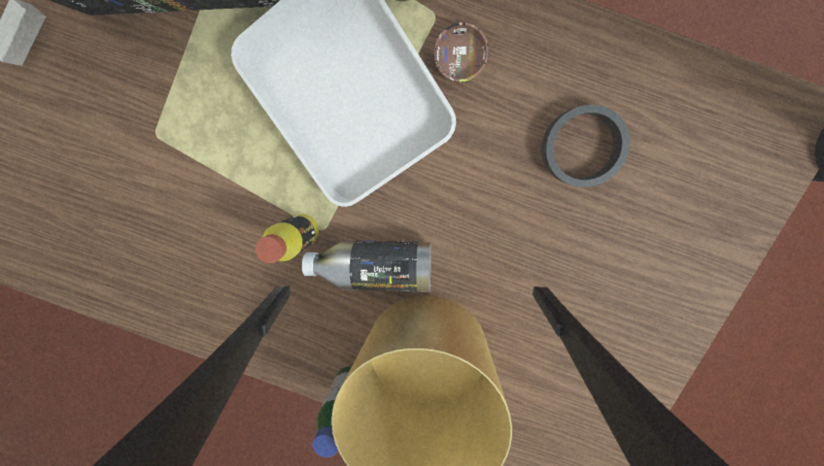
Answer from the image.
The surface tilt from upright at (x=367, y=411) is 3°.
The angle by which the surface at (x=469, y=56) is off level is 0°.
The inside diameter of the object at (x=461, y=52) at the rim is 0.057 m.
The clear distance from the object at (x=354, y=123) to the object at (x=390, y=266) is 0.045 m.
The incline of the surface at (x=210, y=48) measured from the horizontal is 0°.
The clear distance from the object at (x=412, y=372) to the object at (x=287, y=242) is 0.131 m.
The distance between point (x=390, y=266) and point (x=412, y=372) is 0.187 m.
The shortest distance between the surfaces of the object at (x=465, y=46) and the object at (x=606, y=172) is 0.103 m.
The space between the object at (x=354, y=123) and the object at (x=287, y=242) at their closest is 0.046 m.
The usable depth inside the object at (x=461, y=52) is 0.015 m.
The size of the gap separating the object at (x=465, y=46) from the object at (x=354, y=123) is 0.012 m.
